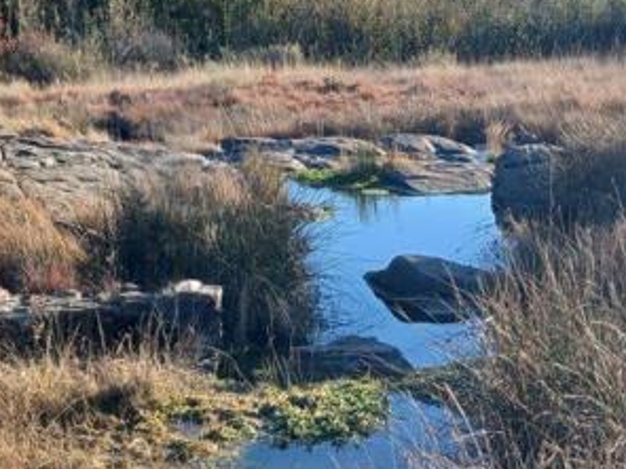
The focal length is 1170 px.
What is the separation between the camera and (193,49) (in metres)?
24.8

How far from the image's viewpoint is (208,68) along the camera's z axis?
21.0m

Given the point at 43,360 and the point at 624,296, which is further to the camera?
the point at 43,360

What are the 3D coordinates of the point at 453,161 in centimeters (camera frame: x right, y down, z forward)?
(170, -88, 1406)

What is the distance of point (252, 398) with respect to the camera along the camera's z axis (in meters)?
6.34

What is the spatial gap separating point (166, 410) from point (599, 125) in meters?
6.77

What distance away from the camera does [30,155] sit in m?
11.3

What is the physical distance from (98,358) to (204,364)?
612 millimetres

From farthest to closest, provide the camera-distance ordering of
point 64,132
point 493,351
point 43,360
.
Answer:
point 64,132
point 43,360
point 493,351

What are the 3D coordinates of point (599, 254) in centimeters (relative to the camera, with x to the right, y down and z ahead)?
(156, 11, 634)

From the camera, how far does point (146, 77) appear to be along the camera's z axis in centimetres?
2031

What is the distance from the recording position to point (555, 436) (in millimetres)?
4487

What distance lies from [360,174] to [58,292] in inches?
244

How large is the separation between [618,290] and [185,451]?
230cm

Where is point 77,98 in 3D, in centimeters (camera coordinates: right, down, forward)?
(-349, -202, 1734)

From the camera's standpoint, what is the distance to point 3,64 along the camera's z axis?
20.7m

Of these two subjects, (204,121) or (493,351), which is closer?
(493,351)

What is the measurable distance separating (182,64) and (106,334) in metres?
15.7

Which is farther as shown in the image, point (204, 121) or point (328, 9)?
point (328, 9)

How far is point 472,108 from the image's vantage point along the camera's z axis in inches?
651

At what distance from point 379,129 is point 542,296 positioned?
11.0 meters

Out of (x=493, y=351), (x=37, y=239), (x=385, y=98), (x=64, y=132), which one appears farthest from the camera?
(x=385, y=98)

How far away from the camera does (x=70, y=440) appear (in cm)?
550
